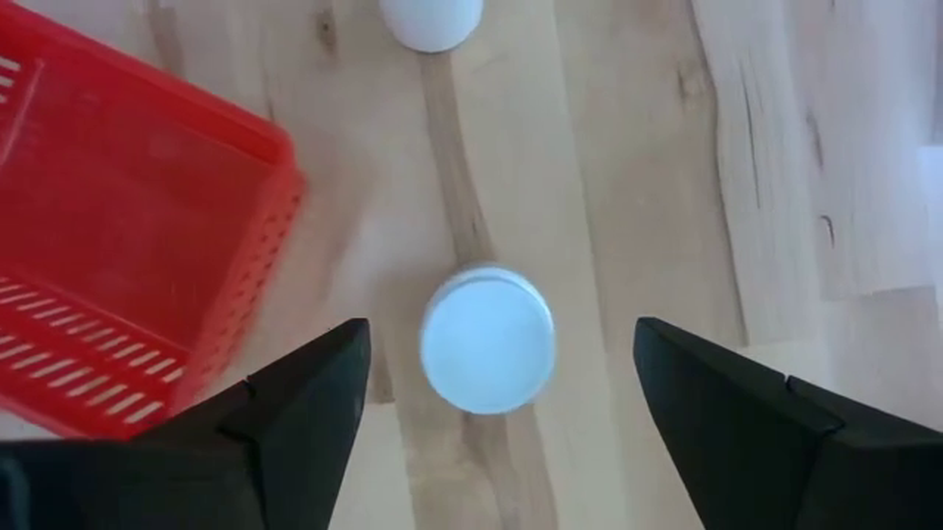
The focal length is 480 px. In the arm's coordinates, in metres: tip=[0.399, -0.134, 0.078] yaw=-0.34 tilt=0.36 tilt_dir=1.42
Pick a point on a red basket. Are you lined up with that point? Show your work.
Red basket: pixel (152, 186)
Where the gripper would land: (514, 333)
Offset right in the image ≈ -0.147 m
Offset up in the image ≈ 0.049 m
Image right, in the arm's axes = (cos(yaw), sin(yaw)) = (cos(-0.34), sin(-0.34)) = (0.943, -0.333)
Image up, in the arm's axes = (-sin(yaw), cos(yaw)) = (0.333, 0.943)
Move = offset right · image right + offset up · image up = -0.147 · (0.943, -0.333) + 0.049 · (0.333, 0.943) = (-0.122, 0.095) m
Goal = tip + move = (0.399, -0.134) + (-0.122, 0.095) = (0.277, -0.039) m
Distance to move = √((-0.122)² + 0.095²) = 0.155 m
Lined up (within 0.02 m)? 0.155 ≥ 0.02, so no
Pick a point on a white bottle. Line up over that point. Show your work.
White bottle: pixel (430, 24)
Where the gripper would land: (514, 333)
Offset right in the image ≈ -0.030 m
Offset up in the image ≈ 0.105 m
Image right, in the arm's axes = (cos(yaw), sin(yaw)) = (cos(-0.34), sin(-0.34)) = (0.943, -0.333)
Image up, in the arm's axes = (-sin(yaw), cos(yaw)) = (0.333, 0.943)
Move = offset right · image right + offset up · image up = -0.030 · (0.943, -0.333) + 0.105 · (0.333, 0.943) = (0.007, 0.109) m
Goal = tip + move = (0.399, -0.134) + (0.007, 0.109) = (0.406, -0.025) m
Distance to move = √(0.007² + 0.109²) = 0.109 m
Lined up already (within 0.02 m)? 0.109 ≥ 0.02, so no
